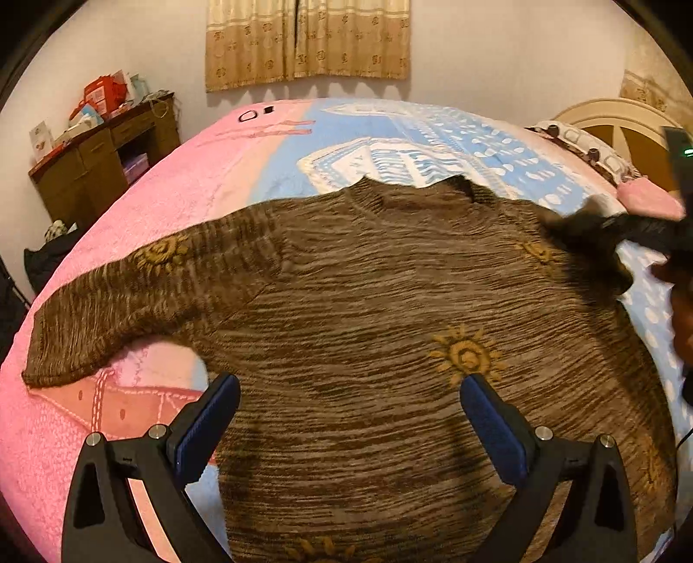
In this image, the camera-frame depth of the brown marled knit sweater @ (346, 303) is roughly 0.182 metres.
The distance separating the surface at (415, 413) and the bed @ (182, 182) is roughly 0.435 metres.
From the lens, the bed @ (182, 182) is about 0.331 metres away.
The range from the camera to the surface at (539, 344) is 0.160 metres.
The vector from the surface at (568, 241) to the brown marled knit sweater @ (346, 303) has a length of 0.278 metres.
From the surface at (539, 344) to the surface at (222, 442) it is 0.218 metres.
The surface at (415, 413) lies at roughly 0.133 metres from the camera.
